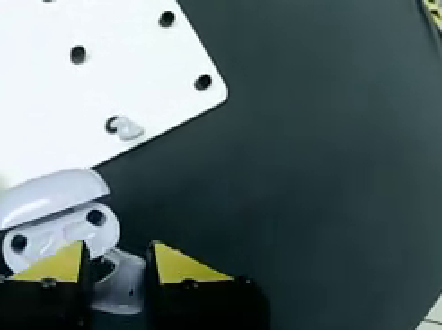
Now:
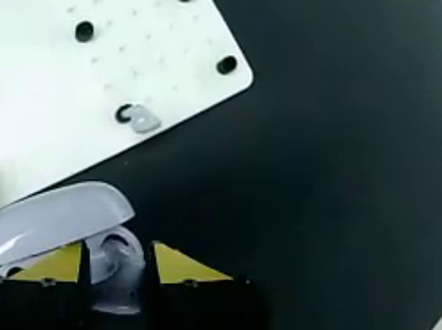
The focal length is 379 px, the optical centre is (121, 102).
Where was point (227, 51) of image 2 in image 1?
[203, 70]
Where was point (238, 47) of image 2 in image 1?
[214, 66]
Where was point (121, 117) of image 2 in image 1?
[109, 127]
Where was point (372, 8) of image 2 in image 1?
[345, 26]
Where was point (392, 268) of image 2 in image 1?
[370, 267]
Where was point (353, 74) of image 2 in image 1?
[324, 88]
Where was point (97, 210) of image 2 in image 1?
[87, 185]
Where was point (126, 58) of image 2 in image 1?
[115, 76]
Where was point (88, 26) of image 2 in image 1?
[81, 49]
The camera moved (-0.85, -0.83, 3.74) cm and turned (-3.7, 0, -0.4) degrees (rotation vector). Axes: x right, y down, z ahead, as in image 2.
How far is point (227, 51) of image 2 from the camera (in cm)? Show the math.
In image 1: (203, 70)
Lens distortion: small
With the camera's turn undone = (203, 70) rotated by (3.7, 0, 0.4) degrees = (204, 46)
Parallax in x = 204 - 227 = -23 px
Pixels from centre = 204 - 121 = 83 px
Depth = (focal length · move right - pixels from centre · move ahead) / parallax = (379 · (-0.85) - 83 · 3.74) / (-23) = (-322.15 - 310.42) / (-23) = -632.57 / (-23) = 27.5 cm
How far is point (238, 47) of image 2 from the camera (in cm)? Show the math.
In image 1: (214, 66)
Lens distortion: too large to triangulate
Depth by eye ≈ 26.8 cm
